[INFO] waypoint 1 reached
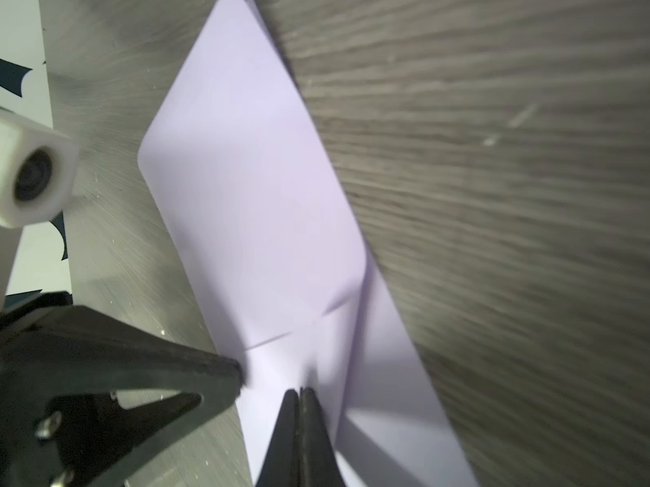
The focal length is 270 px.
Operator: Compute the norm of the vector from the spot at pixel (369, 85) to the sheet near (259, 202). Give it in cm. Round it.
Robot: 5
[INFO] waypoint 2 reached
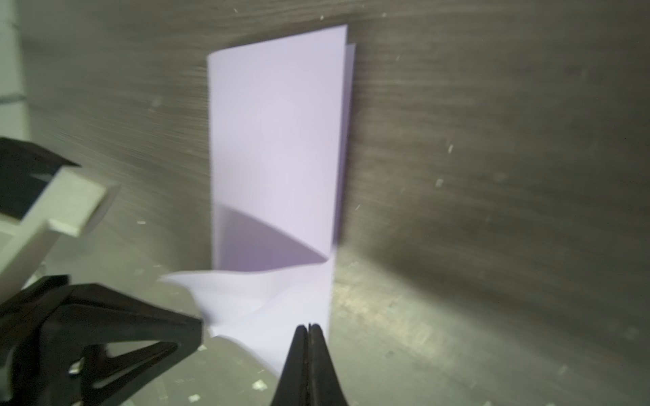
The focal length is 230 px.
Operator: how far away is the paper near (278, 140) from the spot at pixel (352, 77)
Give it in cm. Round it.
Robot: 6
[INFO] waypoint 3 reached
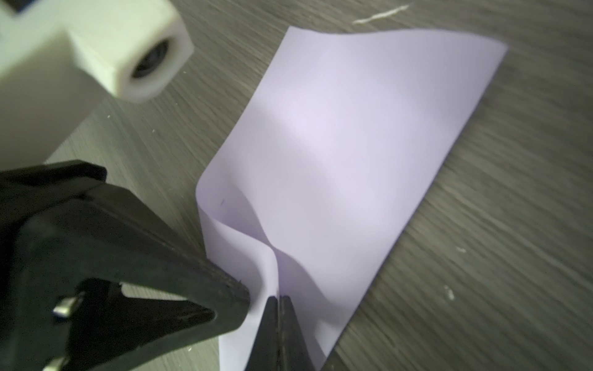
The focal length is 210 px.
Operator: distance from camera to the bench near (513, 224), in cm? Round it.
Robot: 7
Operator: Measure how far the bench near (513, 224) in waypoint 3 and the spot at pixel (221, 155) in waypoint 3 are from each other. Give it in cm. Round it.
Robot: 13
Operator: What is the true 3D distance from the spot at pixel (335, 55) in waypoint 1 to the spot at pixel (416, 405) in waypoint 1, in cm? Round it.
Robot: 9
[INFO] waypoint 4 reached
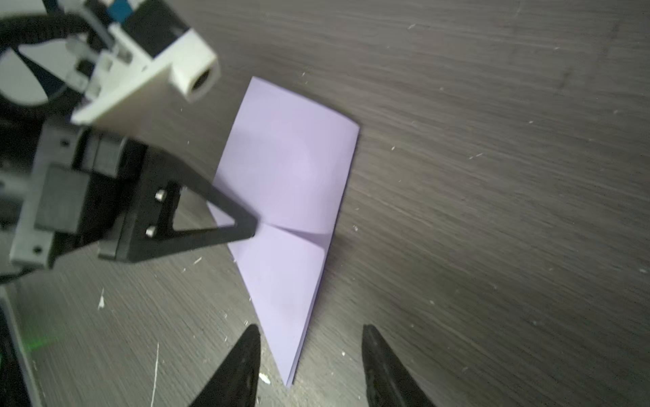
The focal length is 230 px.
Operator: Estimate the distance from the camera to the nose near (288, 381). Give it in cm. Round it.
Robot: 16
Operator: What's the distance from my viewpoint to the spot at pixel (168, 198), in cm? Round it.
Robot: 15
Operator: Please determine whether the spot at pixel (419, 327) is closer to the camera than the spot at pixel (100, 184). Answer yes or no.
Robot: no
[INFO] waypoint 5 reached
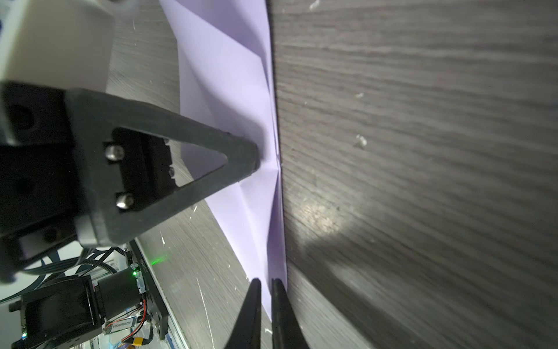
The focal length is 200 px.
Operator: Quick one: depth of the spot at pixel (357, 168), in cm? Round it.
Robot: 7
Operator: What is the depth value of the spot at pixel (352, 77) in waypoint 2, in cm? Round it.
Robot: 12
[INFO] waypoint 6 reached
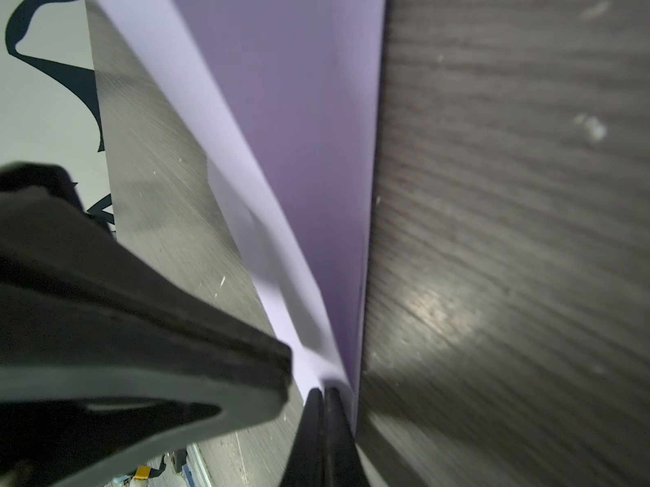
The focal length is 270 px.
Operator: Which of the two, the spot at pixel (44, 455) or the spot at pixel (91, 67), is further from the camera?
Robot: spot at pixel (91, 67)
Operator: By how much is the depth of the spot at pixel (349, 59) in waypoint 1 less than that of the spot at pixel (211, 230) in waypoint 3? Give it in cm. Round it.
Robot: 5
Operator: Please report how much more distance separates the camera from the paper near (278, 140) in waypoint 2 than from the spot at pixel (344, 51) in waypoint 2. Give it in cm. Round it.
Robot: 3
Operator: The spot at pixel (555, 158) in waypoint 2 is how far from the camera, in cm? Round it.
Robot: 8
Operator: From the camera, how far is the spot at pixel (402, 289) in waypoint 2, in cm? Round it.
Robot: 12
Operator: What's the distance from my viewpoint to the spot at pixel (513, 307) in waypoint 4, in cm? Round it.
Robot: 14
